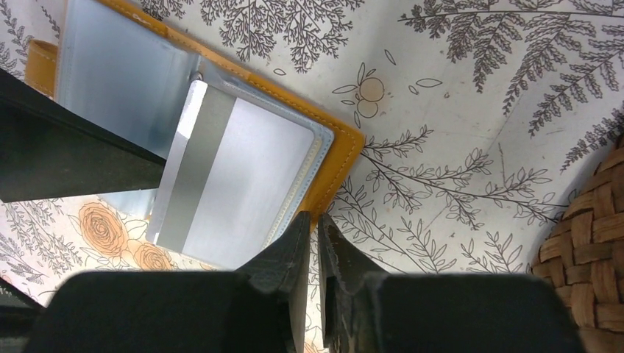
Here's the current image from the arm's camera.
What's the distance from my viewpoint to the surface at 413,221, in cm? Roughly 14.2 centimetres from the viewpoint.
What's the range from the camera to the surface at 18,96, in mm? The camera is 113 millimetres from the surface at 18,96.
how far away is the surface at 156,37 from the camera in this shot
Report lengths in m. About 0.140 metres.
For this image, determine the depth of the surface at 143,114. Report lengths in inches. Roughly 5.9 inches.
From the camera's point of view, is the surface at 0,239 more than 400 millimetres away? No
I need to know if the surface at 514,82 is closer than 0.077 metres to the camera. No
